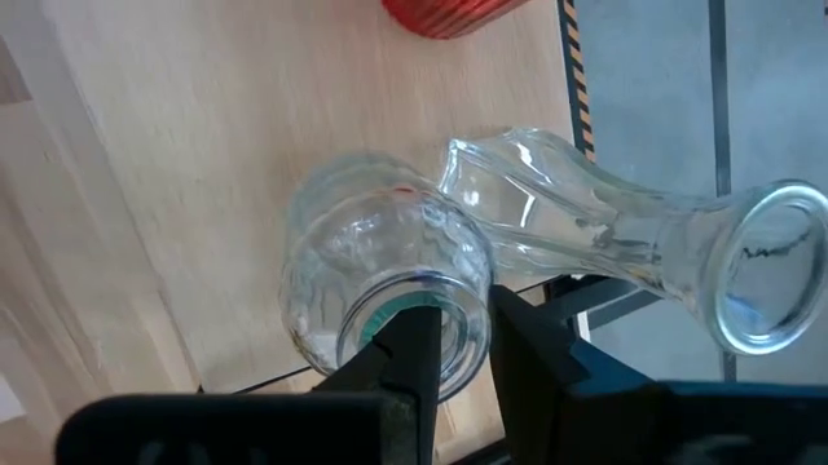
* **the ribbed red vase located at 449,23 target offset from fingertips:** Left: 0 mm / up: 74 mm / forward: 82 mm.
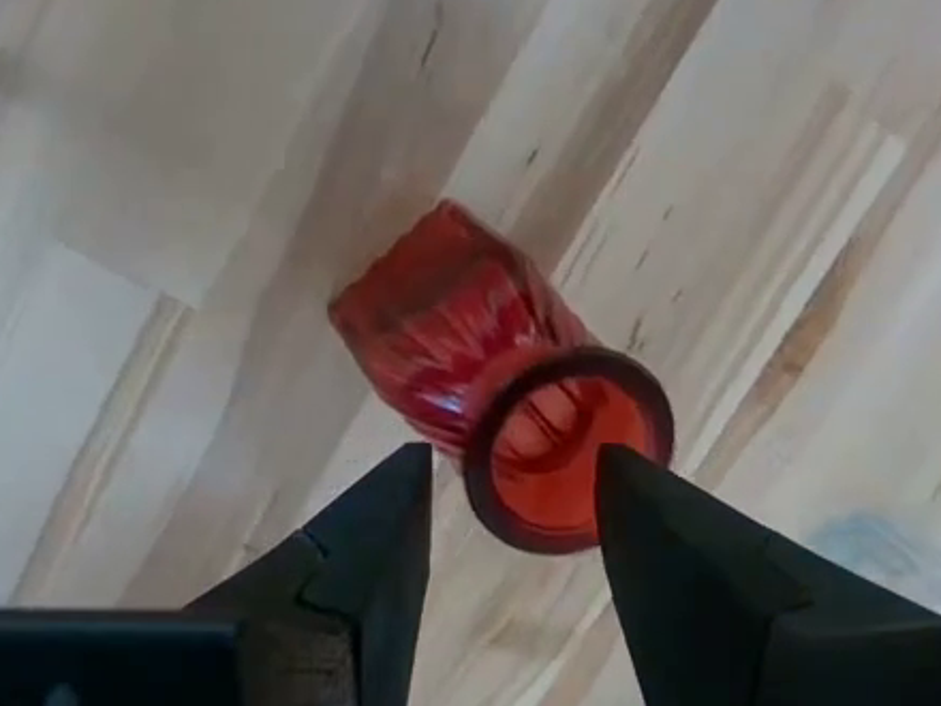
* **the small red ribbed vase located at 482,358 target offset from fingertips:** Left: 6 mm / up: 8 mm / forward: 31 mm.
